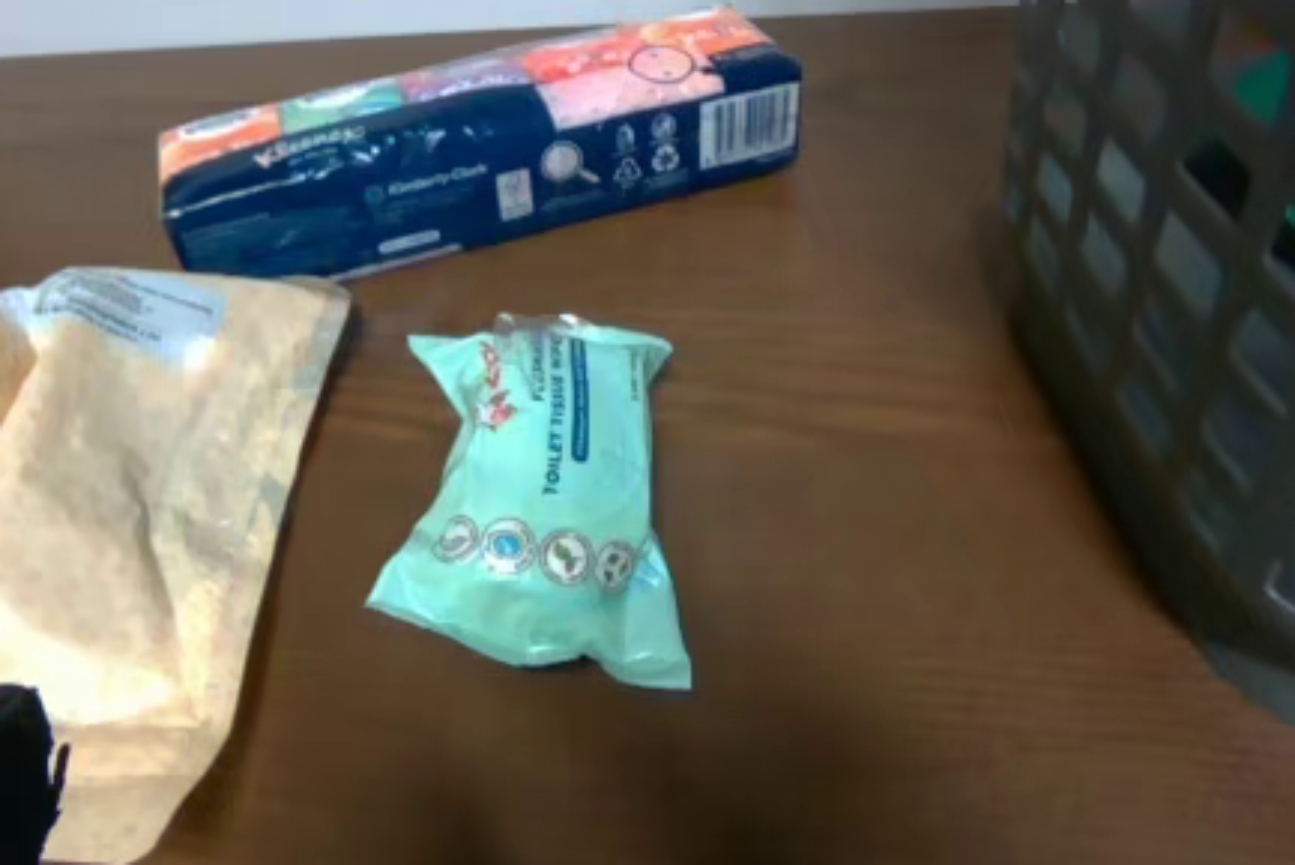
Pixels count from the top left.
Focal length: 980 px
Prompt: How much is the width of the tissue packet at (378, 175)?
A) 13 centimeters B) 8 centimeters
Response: B

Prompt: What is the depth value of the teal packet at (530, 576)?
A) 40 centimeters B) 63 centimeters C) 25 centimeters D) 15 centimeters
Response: C

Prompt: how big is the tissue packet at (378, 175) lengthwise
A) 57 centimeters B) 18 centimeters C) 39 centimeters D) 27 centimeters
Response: D

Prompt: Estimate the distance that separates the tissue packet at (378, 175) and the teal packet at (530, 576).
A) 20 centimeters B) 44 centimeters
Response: A

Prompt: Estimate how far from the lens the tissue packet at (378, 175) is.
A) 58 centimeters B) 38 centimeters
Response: B

